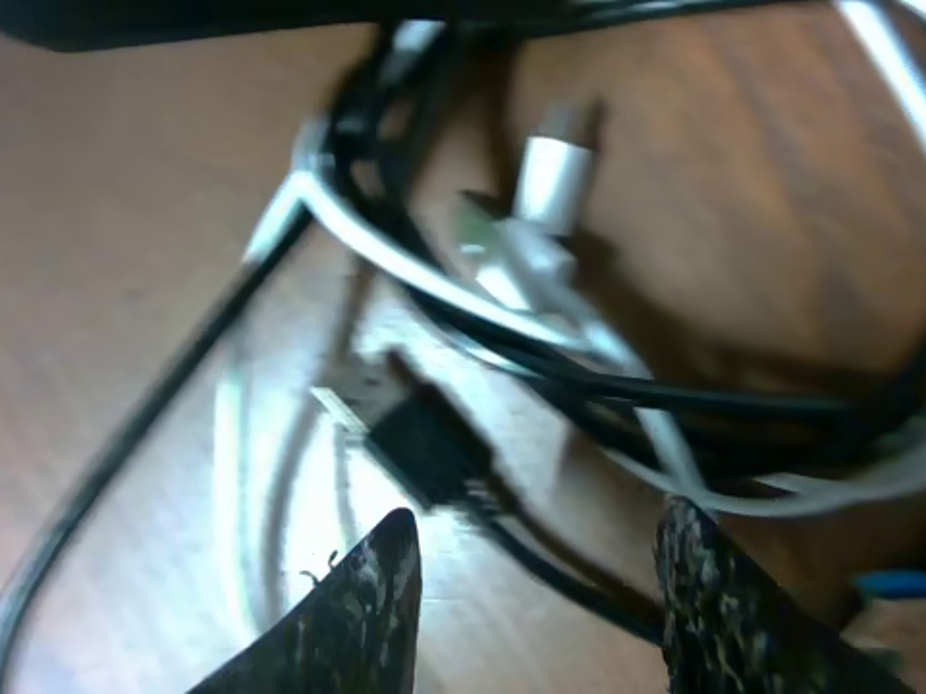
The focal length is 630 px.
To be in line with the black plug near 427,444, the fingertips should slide 1.9 centimeters to the left.
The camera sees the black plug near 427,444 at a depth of 12.1 centimeters.
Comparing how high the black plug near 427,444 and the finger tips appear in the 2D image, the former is higher.
